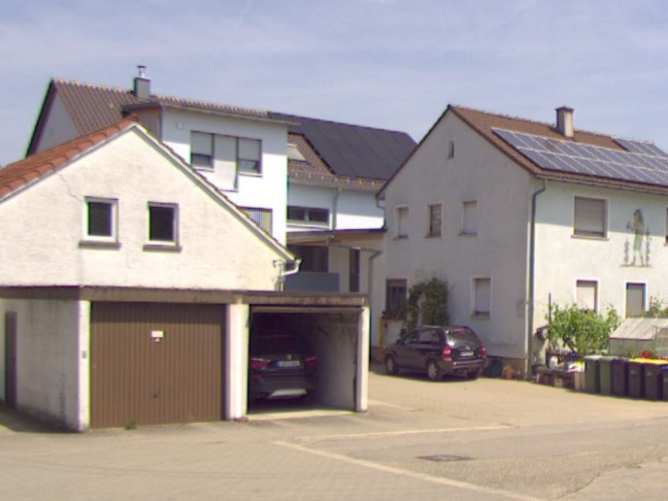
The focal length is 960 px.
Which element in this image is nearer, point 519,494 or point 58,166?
point 519,494

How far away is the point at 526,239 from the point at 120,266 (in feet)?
43.0

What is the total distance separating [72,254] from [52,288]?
480 centimetres

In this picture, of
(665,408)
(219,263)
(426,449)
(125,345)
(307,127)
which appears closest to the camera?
(426,449)

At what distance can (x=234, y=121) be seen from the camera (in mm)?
39046

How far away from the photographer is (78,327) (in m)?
18.0

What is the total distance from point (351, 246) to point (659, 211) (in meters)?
11.8

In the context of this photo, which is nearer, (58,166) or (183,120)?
(58,166)

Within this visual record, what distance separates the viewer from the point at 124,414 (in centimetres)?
1846

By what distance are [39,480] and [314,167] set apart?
29873mm

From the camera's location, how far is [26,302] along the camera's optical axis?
20909mm

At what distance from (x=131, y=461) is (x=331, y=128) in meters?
32.9

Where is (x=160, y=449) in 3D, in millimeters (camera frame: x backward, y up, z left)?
(-15796, -3034, 2663)

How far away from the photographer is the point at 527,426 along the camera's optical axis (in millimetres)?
19207

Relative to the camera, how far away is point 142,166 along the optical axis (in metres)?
24.9

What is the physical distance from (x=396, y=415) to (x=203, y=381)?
428 cm

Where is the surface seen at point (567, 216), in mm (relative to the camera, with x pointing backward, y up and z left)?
(-31983, 1169, -7886)

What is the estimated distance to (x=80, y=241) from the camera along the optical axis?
24.1 metres

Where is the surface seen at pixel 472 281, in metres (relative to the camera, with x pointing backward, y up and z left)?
(-33.57, -1.02, -4.88)

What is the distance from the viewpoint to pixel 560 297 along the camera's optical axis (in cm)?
3183

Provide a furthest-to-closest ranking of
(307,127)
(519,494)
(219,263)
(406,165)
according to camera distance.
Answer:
(307,127) > (406,165) > (219,263) > (519,494)

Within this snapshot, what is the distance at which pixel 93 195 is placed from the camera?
24.4 m

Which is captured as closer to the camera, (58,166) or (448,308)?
(58,166)
